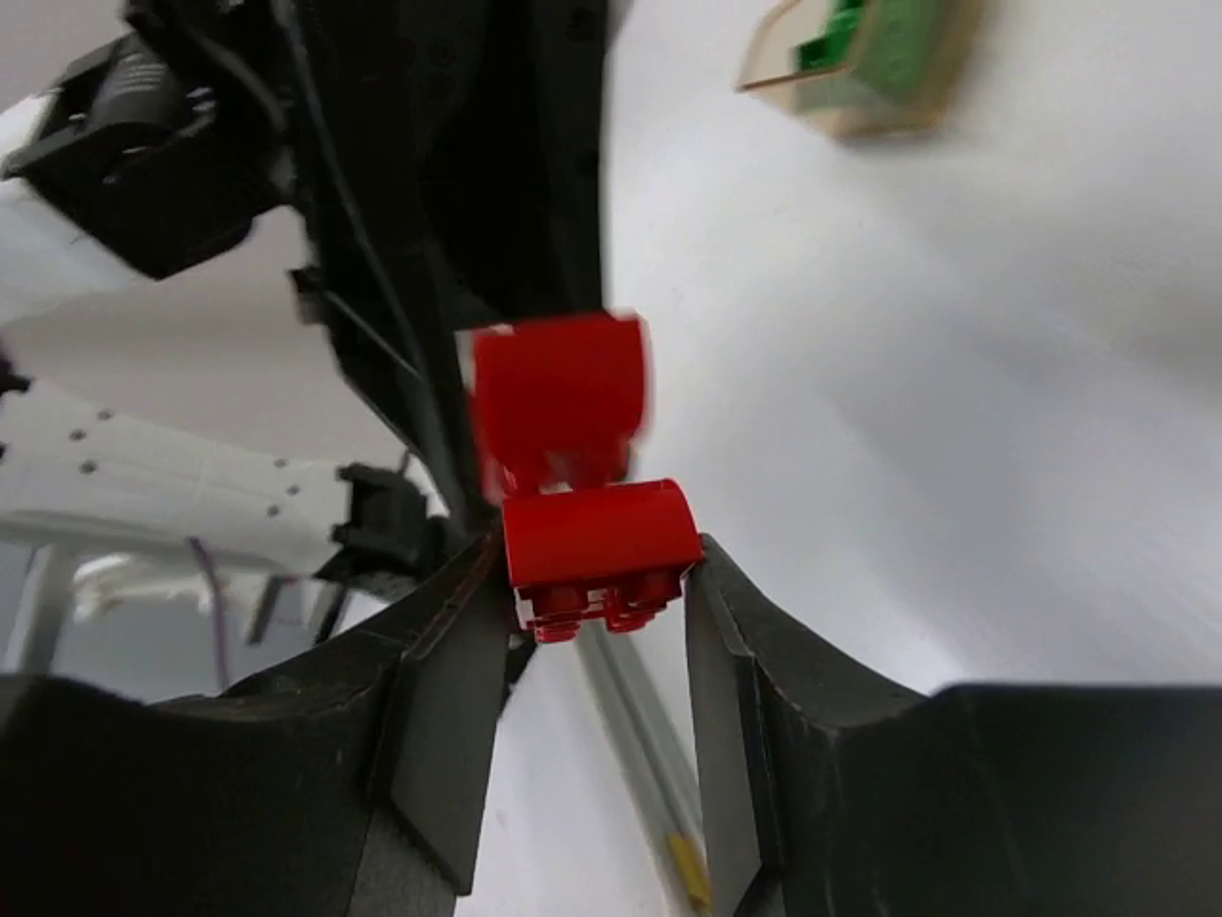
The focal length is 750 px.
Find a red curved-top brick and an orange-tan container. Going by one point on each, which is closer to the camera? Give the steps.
Red curved-top brick: at (596, 539), depth ≈ 12.7 cm
Orange-tan container: at (884, 98), depth ≈ 32.8 cm
Depths: 12.7 < 32.8
Answer: red curved-top brick
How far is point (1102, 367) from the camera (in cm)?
25.5
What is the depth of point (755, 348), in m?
0.414
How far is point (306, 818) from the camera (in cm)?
5.7
